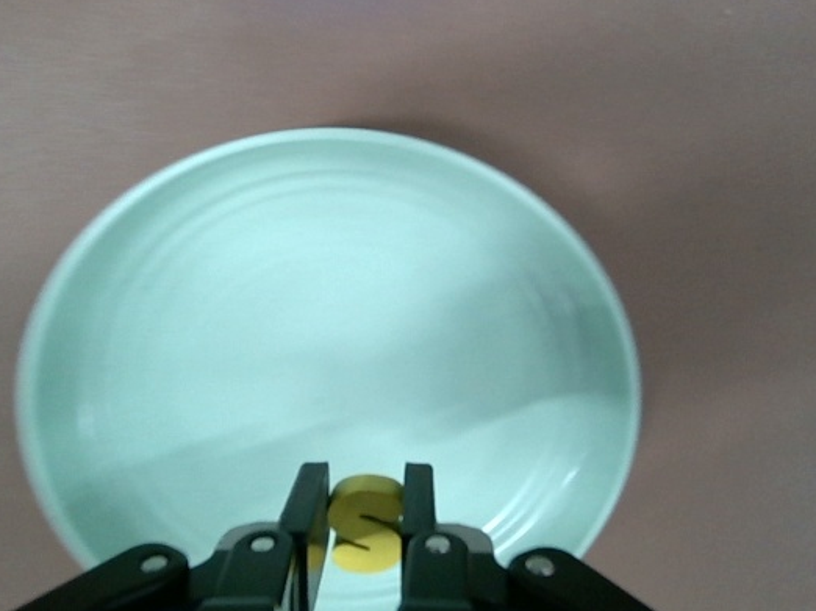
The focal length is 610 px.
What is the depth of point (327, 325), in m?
0.207
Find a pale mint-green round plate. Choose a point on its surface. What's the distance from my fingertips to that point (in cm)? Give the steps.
Where the fingertips would meet: pixel (368, 500), depth ≈ 16.4 cm
Pale mint-green round plate: pixel (358, 300), depth ≈ 20.5 cm
Forward = object depth − fingertip depth = 20.5 − 16.4 = 4.1 cm
Right of the fingertips ≈ -0.6 cm
Down from the fingertips ≈ -5.3 cm
Straight-line distance = √(forward² + right² + down²) = √(4.1² + (-0.6)² + (-5.3)²) = 6.7 cm
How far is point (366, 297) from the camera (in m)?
0.205
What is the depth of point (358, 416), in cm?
21.8
